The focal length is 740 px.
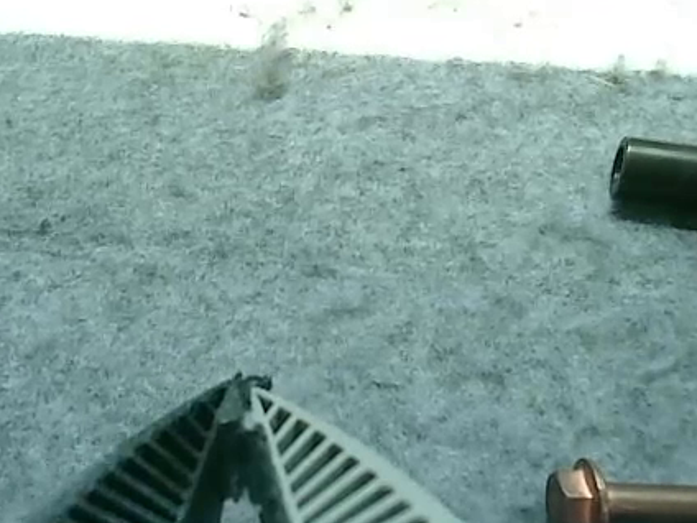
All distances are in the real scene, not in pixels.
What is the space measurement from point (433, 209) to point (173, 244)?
0.276 ft

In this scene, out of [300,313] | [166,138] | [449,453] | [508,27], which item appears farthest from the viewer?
[508,27]

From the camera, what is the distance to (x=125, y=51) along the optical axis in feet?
0.940

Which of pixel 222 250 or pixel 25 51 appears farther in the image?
pixel 25 51

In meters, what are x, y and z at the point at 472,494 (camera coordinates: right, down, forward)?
(0.031, 0.059, 0.191)

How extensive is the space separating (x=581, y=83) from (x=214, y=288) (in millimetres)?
145

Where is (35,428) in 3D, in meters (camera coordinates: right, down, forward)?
(-0.089, 0.047, 0.203)

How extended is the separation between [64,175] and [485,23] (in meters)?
0.164

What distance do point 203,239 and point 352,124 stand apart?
6.7cm

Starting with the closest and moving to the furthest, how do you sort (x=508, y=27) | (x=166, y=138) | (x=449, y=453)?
(x=449, y=453) → (x=166, y=138) → (x=508, y=27)

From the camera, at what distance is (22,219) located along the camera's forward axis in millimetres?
244

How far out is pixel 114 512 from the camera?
0.303 feet

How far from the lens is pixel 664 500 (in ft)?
0.591

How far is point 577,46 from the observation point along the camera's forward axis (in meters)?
0.276

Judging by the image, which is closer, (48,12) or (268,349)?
(268,349)

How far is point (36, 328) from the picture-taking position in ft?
0.726

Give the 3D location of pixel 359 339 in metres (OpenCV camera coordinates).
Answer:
(0.003, 0.023, 0.215)

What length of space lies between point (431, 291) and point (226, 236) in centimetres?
6.8

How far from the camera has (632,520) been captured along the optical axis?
186 mm

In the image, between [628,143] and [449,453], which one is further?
[628,143]

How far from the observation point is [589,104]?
260 mm

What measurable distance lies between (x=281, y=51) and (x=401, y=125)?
0.059 meters

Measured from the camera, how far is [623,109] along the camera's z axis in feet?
0.848
